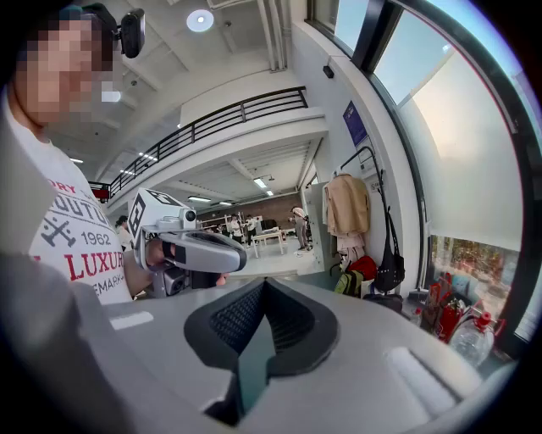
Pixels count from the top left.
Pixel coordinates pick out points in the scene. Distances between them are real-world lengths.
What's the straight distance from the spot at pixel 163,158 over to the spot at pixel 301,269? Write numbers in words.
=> four hundred fifty-eight centimetres
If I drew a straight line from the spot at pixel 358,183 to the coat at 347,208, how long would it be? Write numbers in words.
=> thirty-four centimetres
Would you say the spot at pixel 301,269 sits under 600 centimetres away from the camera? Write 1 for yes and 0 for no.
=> 1
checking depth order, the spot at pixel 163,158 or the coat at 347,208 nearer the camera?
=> the coat at 347,208
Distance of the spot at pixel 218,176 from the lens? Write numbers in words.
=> three hundred seventy centimetres
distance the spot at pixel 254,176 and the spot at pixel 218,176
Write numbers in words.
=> one hundred twenty-two centimetres
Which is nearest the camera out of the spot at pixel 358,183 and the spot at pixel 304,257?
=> the spot at pixel 358,183
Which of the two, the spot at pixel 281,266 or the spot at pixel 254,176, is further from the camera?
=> the spot at pixel 254,176
